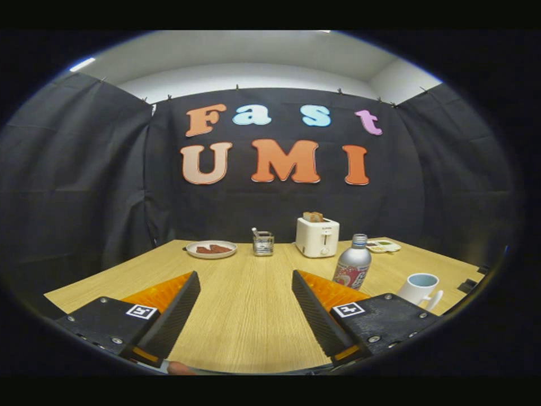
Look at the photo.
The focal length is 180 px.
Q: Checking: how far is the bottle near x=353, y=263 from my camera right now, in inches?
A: 11.2 inches, roughly.
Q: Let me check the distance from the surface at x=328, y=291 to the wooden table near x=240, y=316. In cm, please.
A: Around 26.9 centimeters, point to point.
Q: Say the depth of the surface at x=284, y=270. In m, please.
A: Estimated at 0.504 meters.
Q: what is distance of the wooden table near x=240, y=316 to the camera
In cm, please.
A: 28.6 centimeters.
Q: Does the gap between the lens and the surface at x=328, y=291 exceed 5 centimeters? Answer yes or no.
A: yes
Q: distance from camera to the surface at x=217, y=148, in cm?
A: That's 83.0 centimeters.
